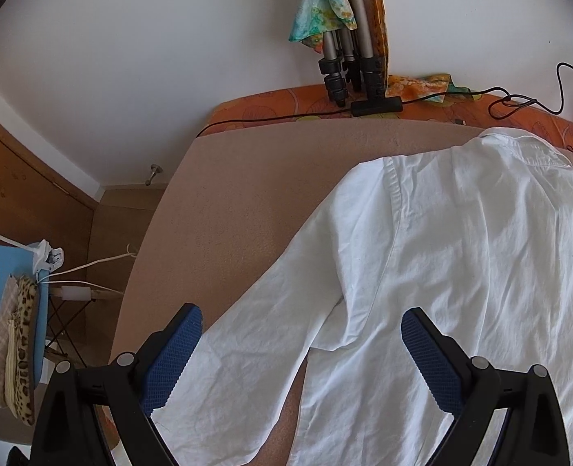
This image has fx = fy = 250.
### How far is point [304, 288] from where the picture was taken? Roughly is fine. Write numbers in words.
twenty-one centimetres

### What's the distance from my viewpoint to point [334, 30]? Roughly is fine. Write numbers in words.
twenty-two centimetres

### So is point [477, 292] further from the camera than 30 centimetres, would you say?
no

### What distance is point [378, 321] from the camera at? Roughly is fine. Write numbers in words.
eighteen centimetres

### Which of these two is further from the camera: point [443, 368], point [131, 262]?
point [131, 262]

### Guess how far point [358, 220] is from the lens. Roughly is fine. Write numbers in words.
twenty-one centimetres

